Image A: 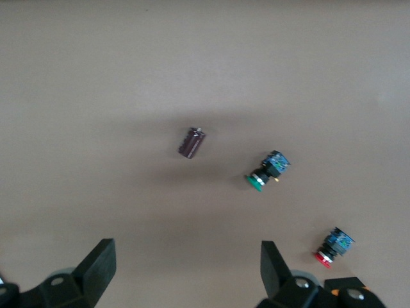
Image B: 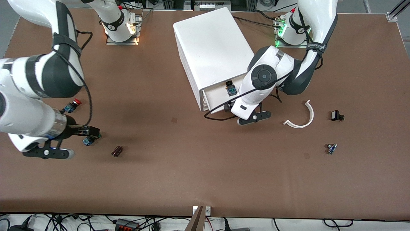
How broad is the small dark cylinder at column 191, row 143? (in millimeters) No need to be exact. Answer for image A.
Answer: 31 millimetres.
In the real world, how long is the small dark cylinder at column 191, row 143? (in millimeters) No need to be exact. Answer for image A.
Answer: 58 millimetres.
